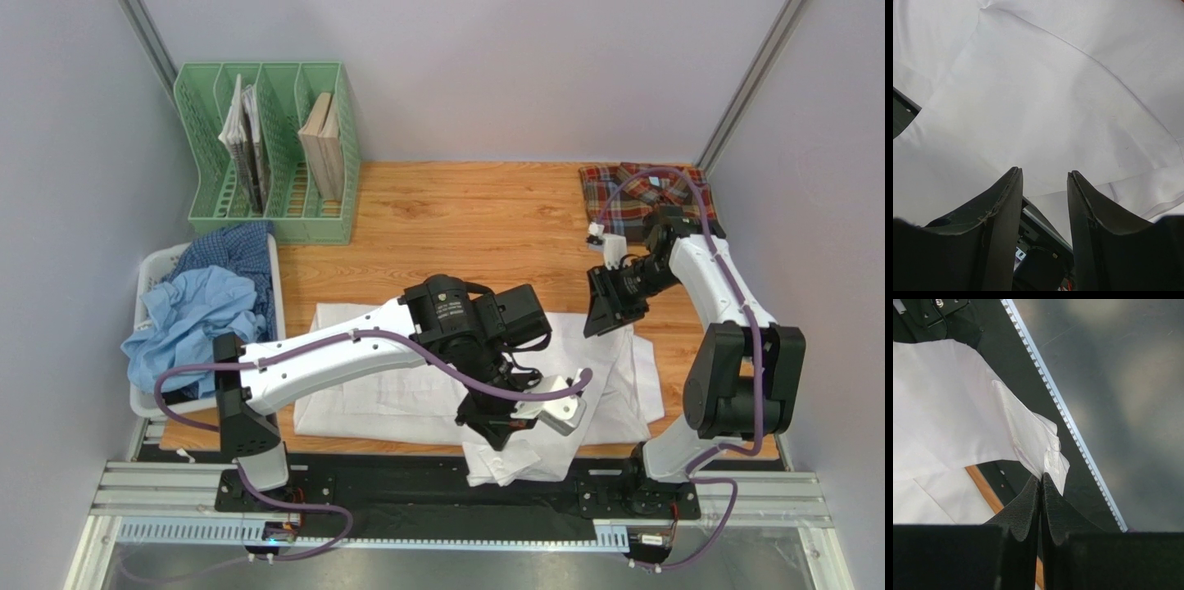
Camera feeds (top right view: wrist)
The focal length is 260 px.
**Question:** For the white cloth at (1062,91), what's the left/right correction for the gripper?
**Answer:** Right: 17 mm

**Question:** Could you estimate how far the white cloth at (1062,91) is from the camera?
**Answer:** 236 mm

